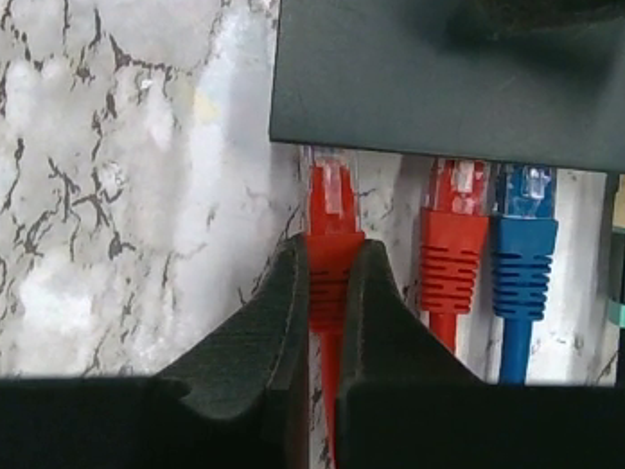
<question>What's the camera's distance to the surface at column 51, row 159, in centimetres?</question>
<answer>15.9cm</answer>
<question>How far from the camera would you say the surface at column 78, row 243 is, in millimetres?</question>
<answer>162mm</answer>
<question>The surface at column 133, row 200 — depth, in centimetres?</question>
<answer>16.1cm</answer>
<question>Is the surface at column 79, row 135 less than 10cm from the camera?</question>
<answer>no</answer>
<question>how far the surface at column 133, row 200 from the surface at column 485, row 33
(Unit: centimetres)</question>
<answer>8.5cm</answer>
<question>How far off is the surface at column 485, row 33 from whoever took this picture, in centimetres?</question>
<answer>13.3cm</answer>
